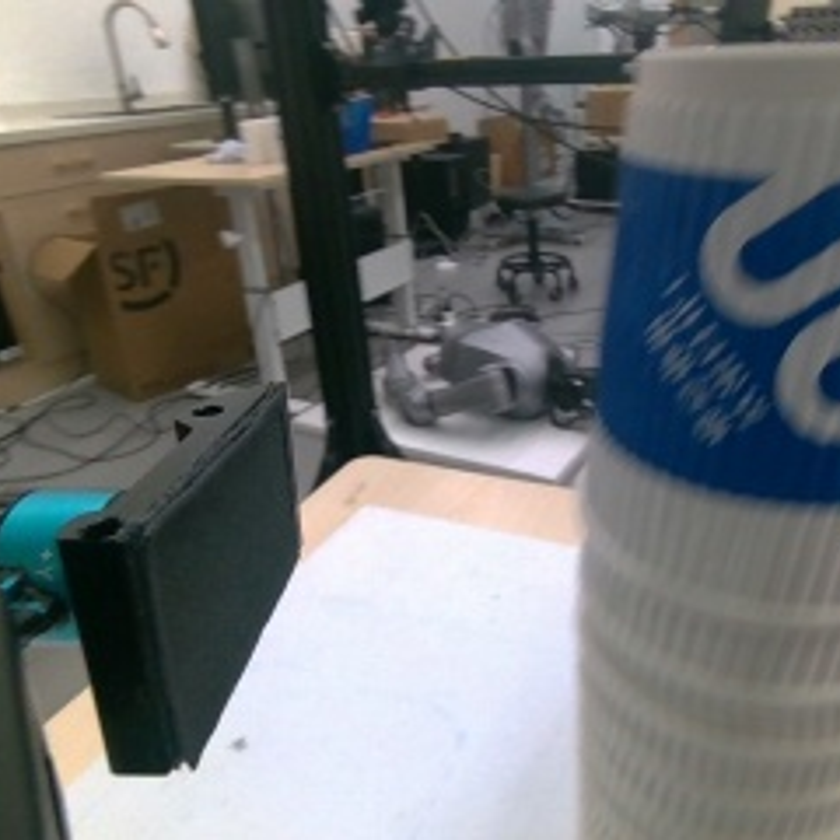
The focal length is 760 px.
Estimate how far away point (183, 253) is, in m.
2.574
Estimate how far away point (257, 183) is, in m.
2.074
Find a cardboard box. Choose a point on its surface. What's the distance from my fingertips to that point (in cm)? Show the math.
Where the fingertips would meet: pixel (579, 470), depth: about 11.4 cm
Cardboard box: pixel (155, 288), depth: about 253.7 cm
Forward = object depth - fingertip depth = 253.7 - 11.4 = 242.3 cm
Right of the fingertips: about -121.3 cm
Down from the fingertips: about -44.9 cm
Distance = sqrt(forward^2 + right^2 + down^2) = sqrt(242.3^2 + (-121.3)^2 + (-44.9)^2) = 274.7 cm
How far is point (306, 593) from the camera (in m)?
0.599
